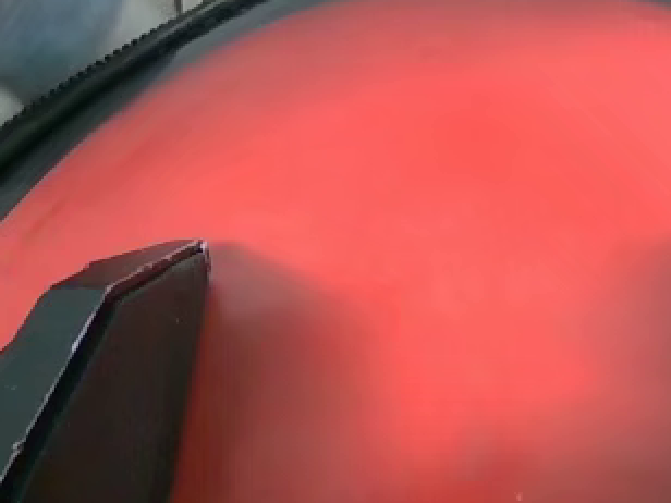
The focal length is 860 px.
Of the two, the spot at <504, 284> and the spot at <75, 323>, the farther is the spot at <504, 284>.
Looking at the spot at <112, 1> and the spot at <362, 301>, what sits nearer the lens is the spot at <362, 301>.
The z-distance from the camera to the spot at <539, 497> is 3.6 in.
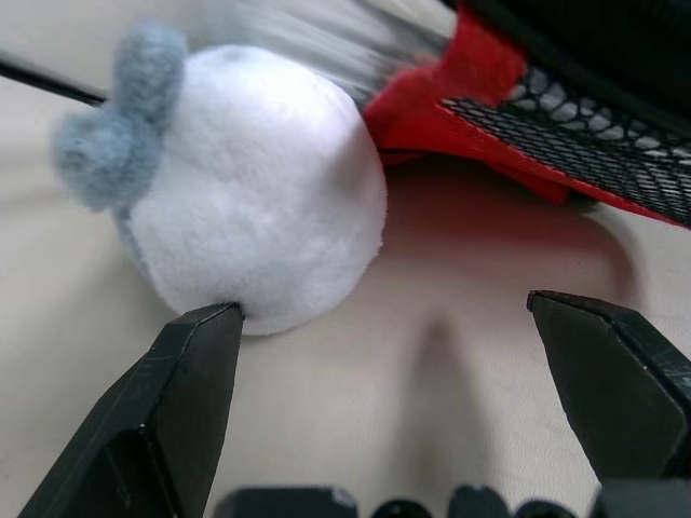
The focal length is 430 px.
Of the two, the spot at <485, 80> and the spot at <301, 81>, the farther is the spot at <301, 81>.
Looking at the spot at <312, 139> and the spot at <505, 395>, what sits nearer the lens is the spot at <312, 139>.
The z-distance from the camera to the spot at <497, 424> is 4.5 in.
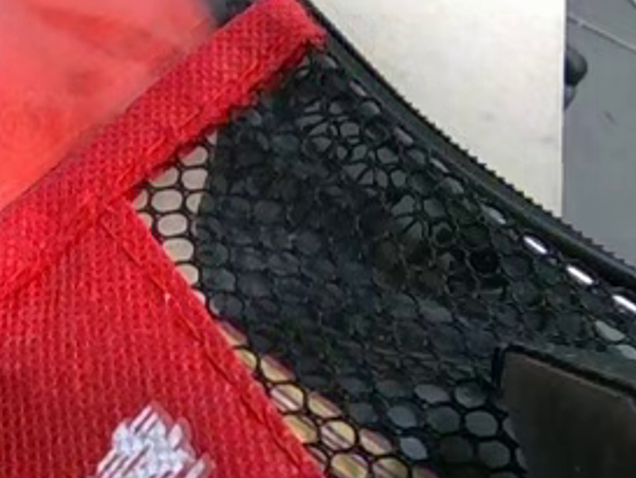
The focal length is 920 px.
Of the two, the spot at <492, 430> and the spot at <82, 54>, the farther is the spot at <82, 54>.
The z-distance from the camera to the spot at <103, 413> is 4.1 in.
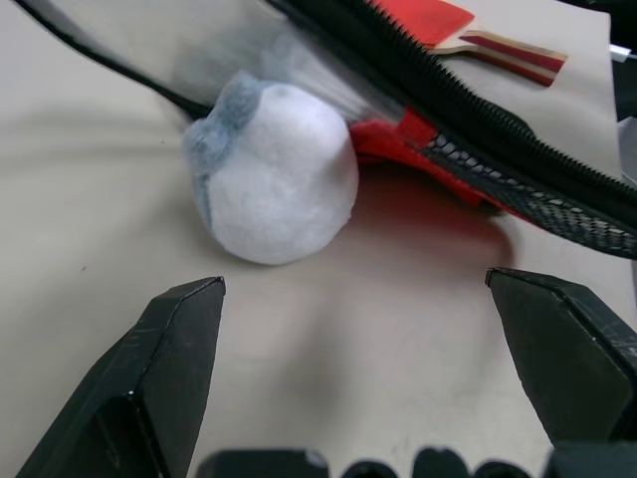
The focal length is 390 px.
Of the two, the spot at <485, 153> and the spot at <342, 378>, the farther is the spot at <342, 378>.
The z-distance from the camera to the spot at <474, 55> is 14.3 in.
